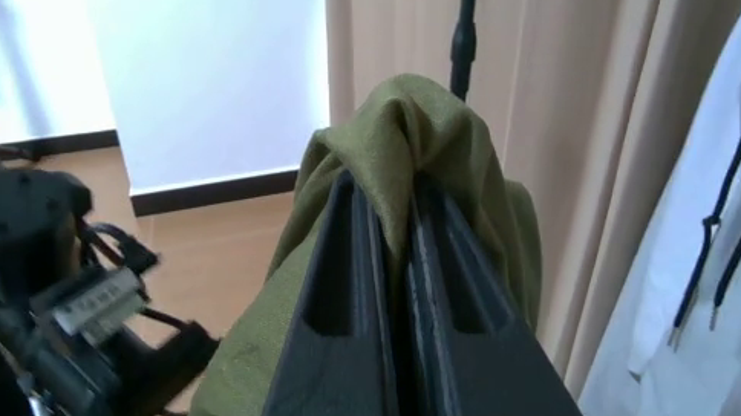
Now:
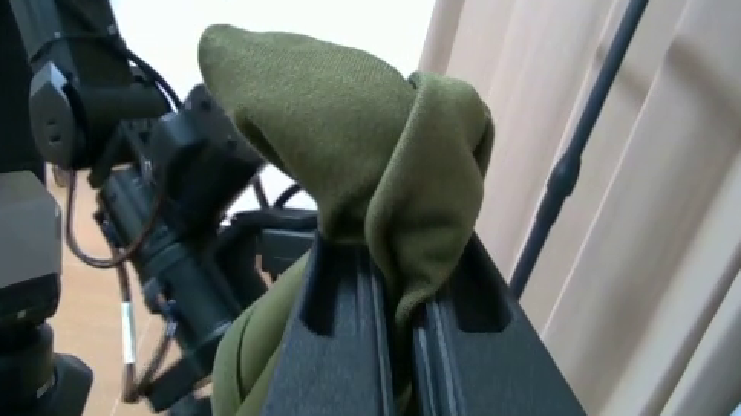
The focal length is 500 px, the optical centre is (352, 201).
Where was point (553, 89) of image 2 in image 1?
out of view
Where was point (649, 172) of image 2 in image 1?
[542, 15]
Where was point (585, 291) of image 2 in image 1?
[518, 147]
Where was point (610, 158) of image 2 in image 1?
[510, 12]
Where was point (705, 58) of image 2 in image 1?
out of view
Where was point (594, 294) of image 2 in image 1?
[525, 147]
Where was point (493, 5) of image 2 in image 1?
out of view
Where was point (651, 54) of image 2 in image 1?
out of view
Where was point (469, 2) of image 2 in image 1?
out of view
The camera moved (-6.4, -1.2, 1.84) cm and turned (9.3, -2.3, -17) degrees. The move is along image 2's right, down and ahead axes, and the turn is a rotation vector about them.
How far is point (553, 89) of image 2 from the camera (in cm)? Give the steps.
Same point in image 1: out of view, so can't triangulate
Estimated depth ≈ 80.1 cm
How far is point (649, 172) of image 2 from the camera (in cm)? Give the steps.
Same point in image 1: (542, 15)
Lens distortion: small
Without the rotation = (542, 15) rotated by (-9.3, 2.3, 17) degrees = (591, 163)
Disparity in x = 591 - 649 = -58 px
Pixels from centre = 591 - 352 = 239 px
Depth = (focal length * move right - pixels from centre * move ahead) / disparity = (500 * (-6.4) - 239 * 1.84) / (-58) = (-3200 - 439.76) / (-58) = -3639.76 / (-58) = 62.8 cm
